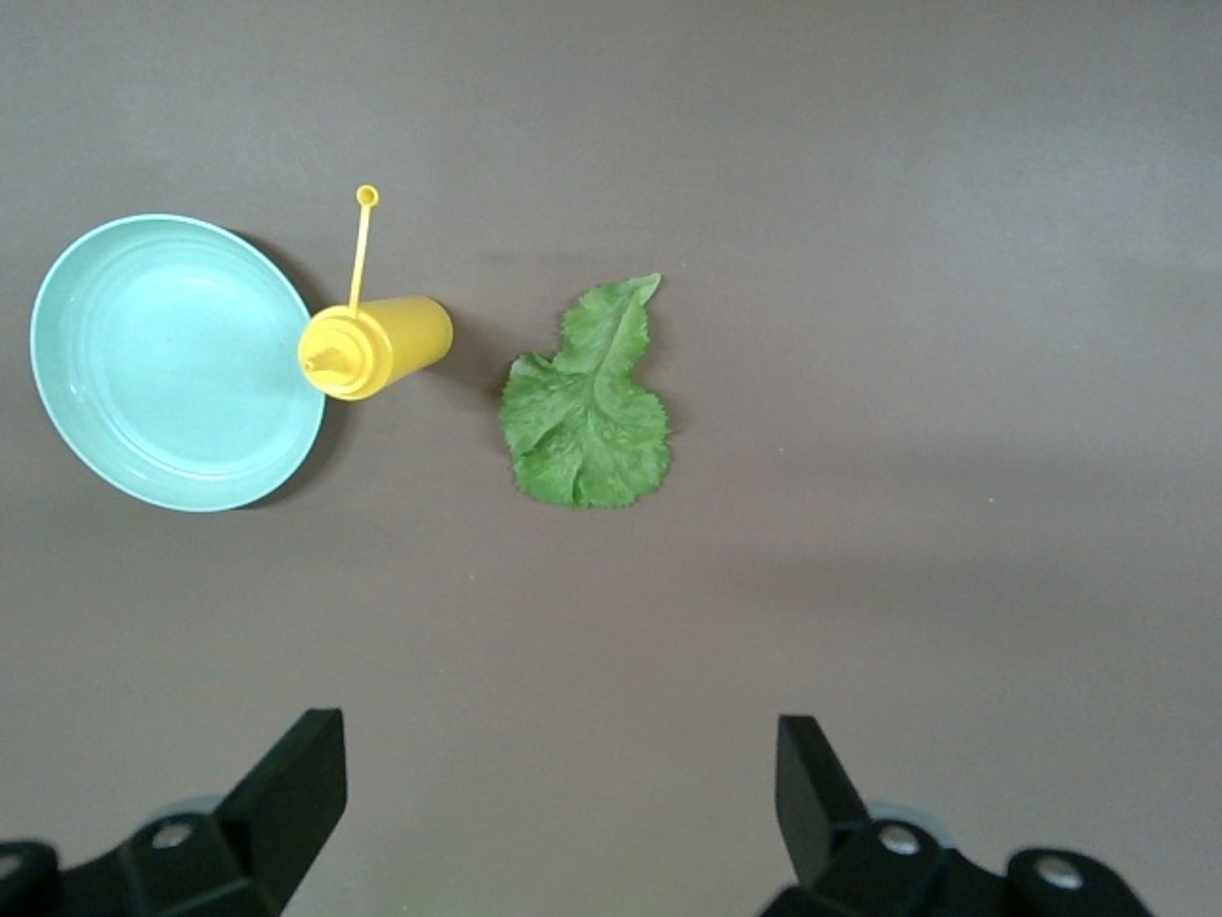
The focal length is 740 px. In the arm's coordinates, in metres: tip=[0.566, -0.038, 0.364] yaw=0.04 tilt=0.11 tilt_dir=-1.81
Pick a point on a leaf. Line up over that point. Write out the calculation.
Leaf: pixel (587, 430)
Where the gripper would land: (610, 436)
Gap right in the image ≈ -0.016 m
Gap up in the image ≈ 0.004 m
Image right, in the arm's axes = (cos(yaw), sin(yaw)) = (cos(0.04), sin(0.04)) = (0.999, 0.040)
Image up, in the arm's axes = (-sin(yaw), cos(yaw)) = (-0.040, 0.999)
Move = gap right · image right + gap up · image up = -0.016 · (0.999, 0.040) + 0.004 · (-0.040, 0.999) = (-0.016, 0.003) m
New position = tip + move = (0.566, -0.038) + (-0.016, 0.003) = (0.550, -0.035) m
Length of the move = √((-0.016)² + 0.003²) = 0.016 m
Lined up before moving (within 0.02 m)? 0.016 < 0.02, so yes
